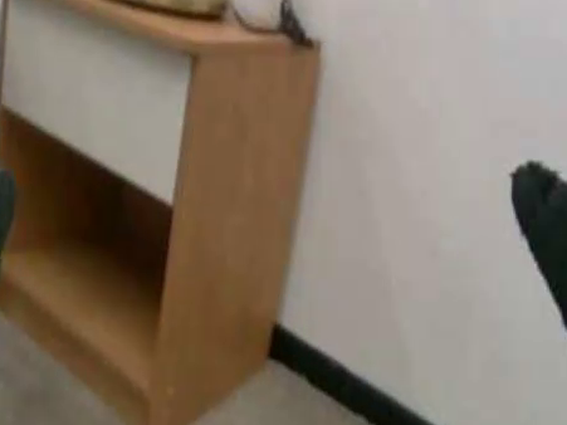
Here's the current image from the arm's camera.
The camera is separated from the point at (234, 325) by 0.979 m.
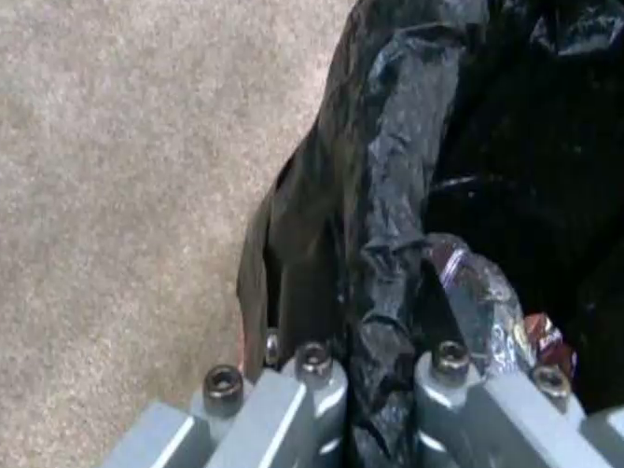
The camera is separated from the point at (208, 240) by 0.334 m.
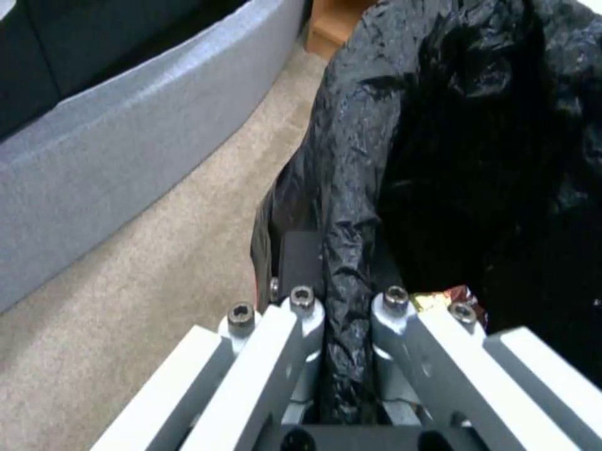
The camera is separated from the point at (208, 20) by 0.550 m.
